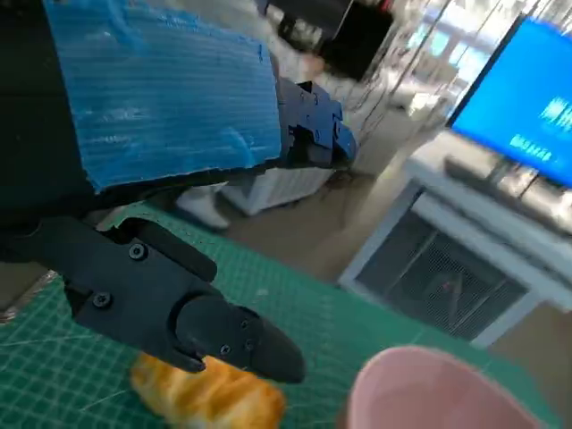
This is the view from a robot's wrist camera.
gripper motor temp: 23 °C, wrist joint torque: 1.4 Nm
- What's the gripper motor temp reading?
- The gripper motor temp is 23 °C.
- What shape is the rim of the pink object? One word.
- Round
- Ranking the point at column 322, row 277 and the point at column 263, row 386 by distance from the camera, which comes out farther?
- The point at column 322, row 277.
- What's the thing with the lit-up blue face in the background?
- It's a monitor or TV screen.
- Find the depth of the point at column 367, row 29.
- ~154.7 cm.
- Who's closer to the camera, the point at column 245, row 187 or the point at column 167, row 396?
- The point at column 167, row 396.
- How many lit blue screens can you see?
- There is one lit blue screen.
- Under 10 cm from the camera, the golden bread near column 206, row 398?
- Nope.
